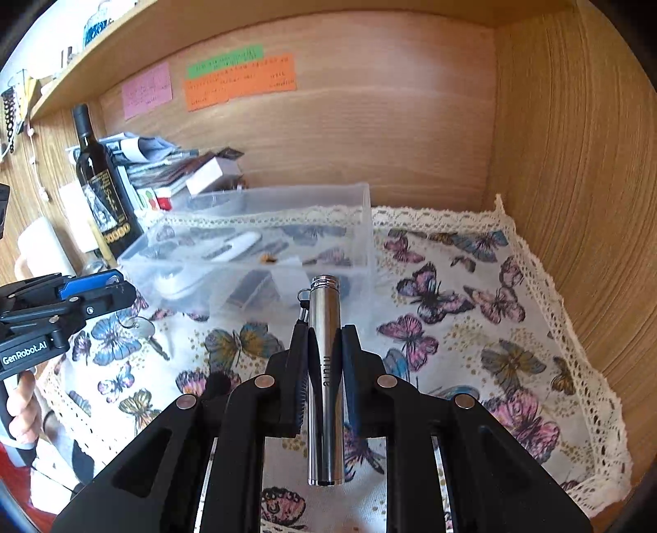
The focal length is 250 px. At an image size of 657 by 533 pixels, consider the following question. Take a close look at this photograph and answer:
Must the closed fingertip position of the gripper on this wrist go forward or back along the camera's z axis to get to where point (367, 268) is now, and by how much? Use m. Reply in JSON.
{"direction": "forward", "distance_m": 0.038}

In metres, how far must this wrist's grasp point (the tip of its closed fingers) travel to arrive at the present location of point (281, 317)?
0.10

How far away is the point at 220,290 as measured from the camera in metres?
0.20

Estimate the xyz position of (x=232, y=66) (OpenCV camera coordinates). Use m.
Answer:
(-0.145, -0.332, 0.288)

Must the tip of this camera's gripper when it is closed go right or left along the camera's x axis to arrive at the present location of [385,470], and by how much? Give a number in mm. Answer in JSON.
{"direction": "right", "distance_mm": 38}

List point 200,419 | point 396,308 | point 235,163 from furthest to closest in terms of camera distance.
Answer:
point 235,163 → point 396,308 → point 200,419

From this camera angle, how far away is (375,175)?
0.39 metres

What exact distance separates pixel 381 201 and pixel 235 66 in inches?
13.52

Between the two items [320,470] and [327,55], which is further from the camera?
[327,55]

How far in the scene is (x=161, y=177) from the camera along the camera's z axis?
0.32 m

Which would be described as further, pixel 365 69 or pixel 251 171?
pixel 251 171

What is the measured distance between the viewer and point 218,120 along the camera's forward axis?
356 mm

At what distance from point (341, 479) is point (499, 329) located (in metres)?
0.20

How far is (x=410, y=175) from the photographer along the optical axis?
376 millimetres

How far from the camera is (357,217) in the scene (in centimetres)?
35.3

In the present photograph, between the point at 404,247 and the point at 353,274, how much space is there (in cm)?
16.4

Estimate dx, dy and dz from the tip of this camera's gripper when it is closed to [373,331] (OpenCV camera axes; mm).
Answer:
(43, 15, 85)

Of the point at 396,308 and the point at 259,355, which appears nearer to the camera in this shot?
the point at 259,355

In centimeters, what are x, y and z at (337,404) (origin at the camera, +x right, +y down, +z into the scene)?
(0.6, 5.5, 9.5)

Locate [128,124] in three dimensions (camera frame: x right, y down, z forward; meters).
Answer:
(-0.417, -0.318, 0.354)

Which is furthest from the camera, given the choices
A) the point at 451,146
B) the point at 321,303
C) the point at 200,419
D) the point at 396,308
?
the point at 451,146

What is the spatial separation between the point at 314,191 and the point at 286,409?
27.0cm

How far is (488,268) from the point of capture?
26.3 centimetres

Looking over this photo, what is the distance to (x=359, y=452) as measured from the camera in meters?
0.14

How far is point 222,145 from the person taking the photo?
387 millimetres

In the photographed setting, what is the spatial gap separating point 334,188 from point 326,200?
0.03 metres

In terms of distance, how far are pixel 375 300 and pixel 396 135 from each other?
266 mm
